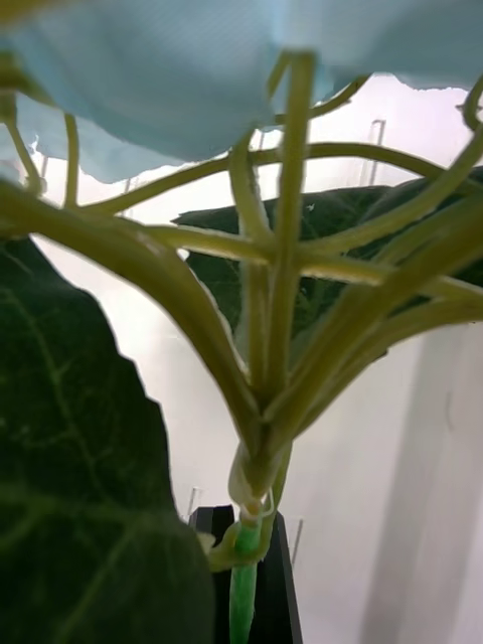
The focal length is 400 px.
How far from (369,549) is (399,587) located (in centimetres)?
2.5

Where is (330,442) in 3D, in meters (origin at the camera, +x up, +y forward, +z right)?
(-0.054, 0.177, 0.041)

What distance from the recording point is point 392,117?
0.580ft

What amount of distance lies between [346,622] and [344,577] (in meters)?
0.020

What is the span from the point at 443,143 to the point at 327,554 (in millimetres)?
191

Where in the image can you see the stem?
(272, 302)

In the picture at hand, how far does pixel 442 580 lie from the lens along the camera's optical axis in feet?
0.575

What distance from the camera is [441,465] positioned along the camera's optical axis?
0.175 metres

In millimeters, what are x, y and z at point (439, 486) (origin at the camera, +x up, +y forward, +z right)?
(-74, 175, 90)

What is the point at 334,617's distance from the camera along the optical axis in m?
0.176

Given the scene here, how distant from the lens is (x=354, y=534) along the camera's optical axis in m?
0.175

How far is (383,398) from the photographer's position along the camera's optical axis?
0.175 metres

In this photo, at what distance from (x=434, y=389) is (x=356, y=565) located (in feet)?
0.282

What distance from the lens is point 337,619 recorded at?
0.176 meters

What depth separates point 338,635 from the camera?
17.6cm
